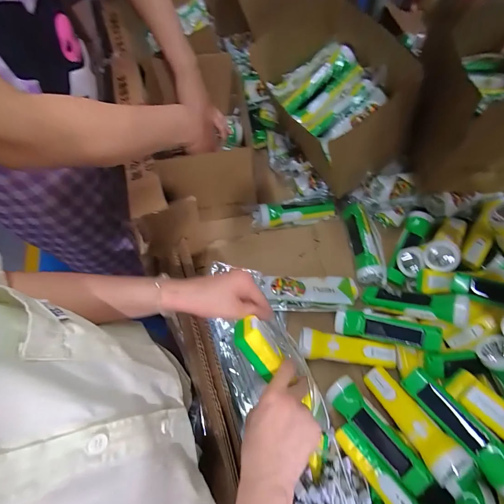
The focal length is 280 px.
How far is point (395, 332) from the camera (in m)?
0.463
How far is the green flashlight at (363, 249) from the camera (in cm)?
57.6
